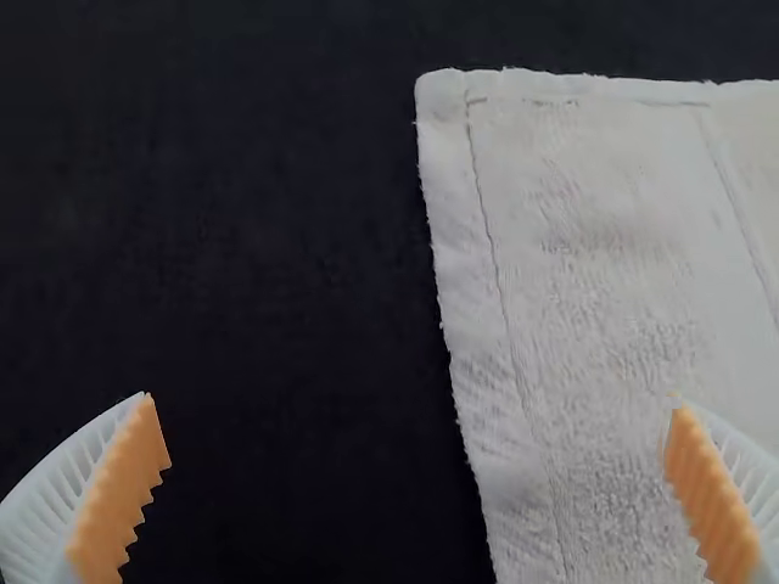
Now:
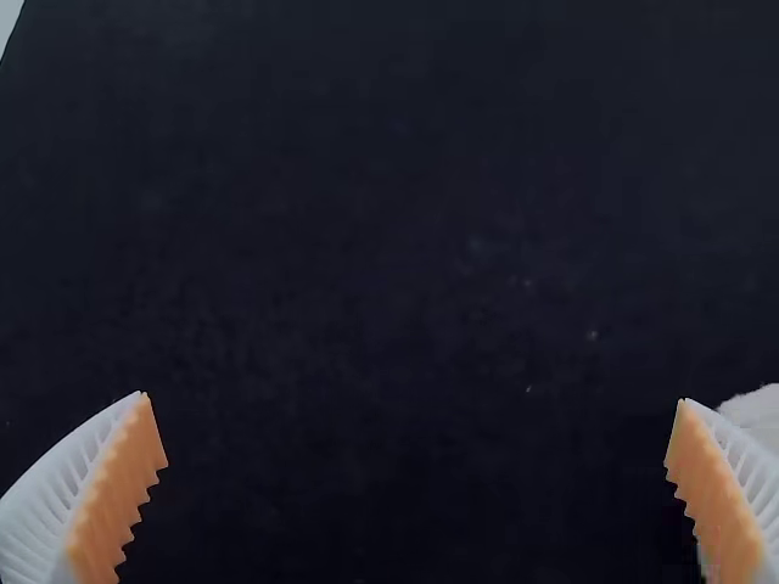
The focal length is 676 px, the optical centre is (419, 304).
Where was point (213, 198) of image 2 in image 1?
[165, 212]
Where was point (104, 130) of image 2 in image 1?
[22, 89]
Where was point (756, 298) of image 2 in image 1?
out of view
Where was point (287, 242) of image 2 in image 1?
[291, 309]
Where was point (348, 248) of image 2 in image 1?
[404, 326]
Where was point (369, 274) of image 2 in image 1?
[442, 382]
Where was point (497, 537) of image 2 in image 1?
out of view
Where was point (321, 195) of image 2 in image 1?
[356, 211]
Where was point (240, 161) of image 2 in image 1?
[215, 140]
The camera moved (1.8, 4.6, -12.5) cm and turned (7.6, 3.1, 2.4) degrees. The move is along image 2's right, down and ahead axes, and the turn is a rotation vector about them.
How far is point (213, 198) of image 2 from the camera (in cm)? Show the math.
Match in image 1: (165, 212)
Lens distortion: too large to triangulate
Depth by eye: about 27.7 cm
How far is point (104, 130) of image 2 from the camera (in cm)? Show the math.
Match in image 1: (22, 89)
Lens distortion: too large to triangulate
Depth by eye: about 29.8 cm
